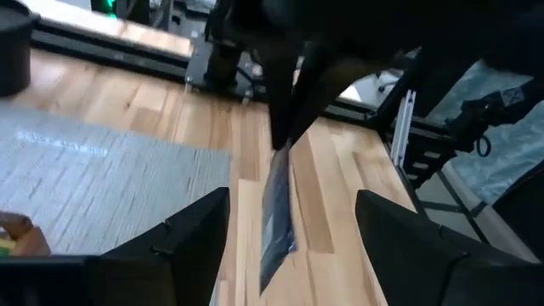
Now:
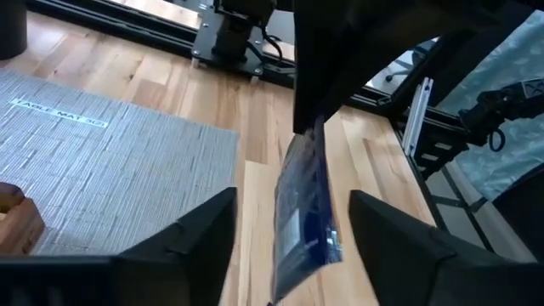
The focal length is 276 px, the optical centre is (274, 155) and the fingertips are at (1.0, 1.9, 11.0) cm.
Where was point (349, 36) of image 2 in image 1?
[307, 75]
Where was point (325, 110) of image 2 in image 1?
[294, 133]
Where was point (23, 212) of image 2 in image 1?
[31, 239]
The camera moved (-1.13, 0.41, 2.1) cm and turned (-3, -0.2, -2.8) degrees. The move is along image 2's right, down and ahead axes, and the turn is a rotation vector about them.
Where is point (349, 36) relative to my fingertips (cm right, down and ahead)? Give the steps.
Match in image 1: (307, 75)
Lens distortion: small
With the camera's turn undone = (307, 75) rotated by (3, 0.2, 2.8) degrees = (313, 61)
Shift in x = 313 − 349 = -36 px
Pixels from centre = 313 − 274 = 39 px
Depth = (focal length × move right − pixels from centre × move ahead) / shift = (276 × (-1.13) − 39 × 2.1) / (-36) = (-311.88 − 81.9) / (-36) = -393.78 / (-36) = 10.9 cm
Right of the camera = (x − centre x) × depth / focal length = (349 − 274) × 10.9 / 276 = 3.0 cm
Down from the camera = (y − centre y) × depth / focal length = (36 − 155) × 10.9 / 276 = -4.7 cm
From the fingertips = (right, down, depth) − fingertips = (3.0, -4.7, 10.9) − (1.0, 1.9, 11.0) = (2.0, -6.6, -0.1) cm
Between the fingers? no
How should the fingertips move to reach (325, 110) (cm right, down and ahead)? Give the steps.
Match in image 1: (294, 133)
Lens distortion: small
With the camera's turn undone = (294, 133) rotated by (3, 0.2, 2.8) degrees = (296, 119)
Shift in x = 296 − 325 = -29 px
Pixels from centre = 296 − 274 = 22 px
Depth = (focal length × move right − pixels from centre × move ahead) / shift = (276 × (-1.13) − 22 × 2.1) / (-29) = (-311.88 − 46.2) / (-29) = -358.08 / (-29) = 12.3 cm
Right of the camera = (x − centre x) × depth / focal length = (325 − 274) × 12.3 / 276 = 2.3 cm
Down from the camera = (y − centre y) × depth / focal length = (110 − 155) × 12.3 / 276 = -2.0 cm
From the fingertips = (right, down, depth) − fingertips = (2.3, -2.0, 12.3) − (1.0, 1.9, 11.0) = (1.3, -3.9, 1.3) cm
Between the fingers? no
